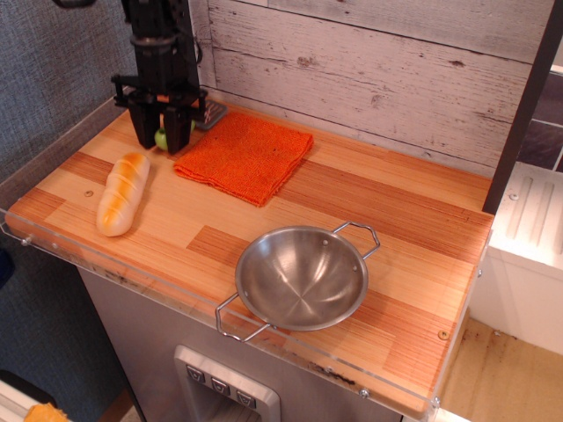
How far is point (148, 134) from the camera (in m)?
0.534
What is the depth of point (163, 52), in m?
0.473
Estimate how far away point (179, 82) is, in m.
0.508
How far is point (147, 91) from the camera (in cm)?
49.5
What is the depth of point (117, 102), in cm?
52.7
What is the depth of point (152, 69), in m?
0.482
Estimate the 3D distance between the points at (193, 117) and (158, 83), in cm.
4.3
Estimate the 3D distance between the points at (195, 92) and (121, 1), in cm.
9.7
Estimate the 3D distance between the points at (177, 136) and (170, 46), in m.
0.083
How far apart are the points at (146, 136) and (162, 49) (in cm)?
9.6
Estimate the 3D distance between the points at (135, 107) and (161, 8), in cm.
10.0
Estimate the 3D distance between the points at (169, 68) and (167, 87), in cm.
1.7
